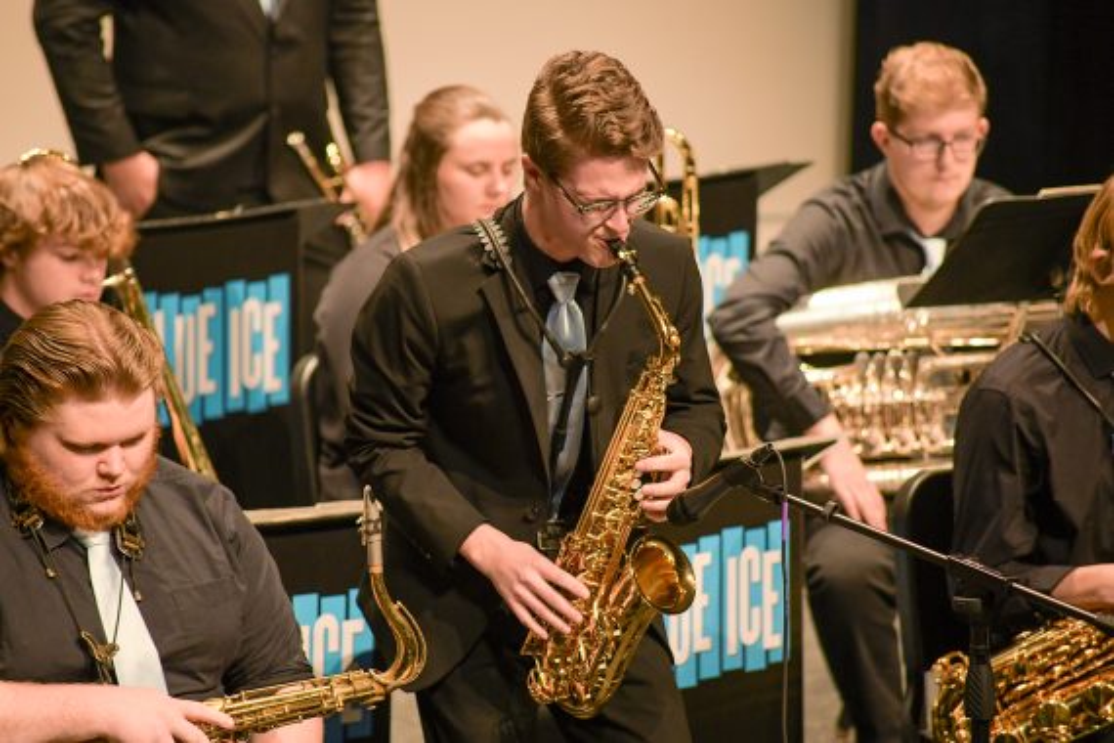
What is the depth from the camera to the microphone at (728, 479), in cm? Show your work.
Edges: (667, 519), (776, 452)
Physical size across the line of sight ≈ 21.3 cm
Apparent size = √((776 - 667)² + (519 - 452)²) = 128 px
Focal length ≈ 3970 px
Depth = focal length · physical size / apparent size = 3970 · 21.3 / 128 = 660.6 cm
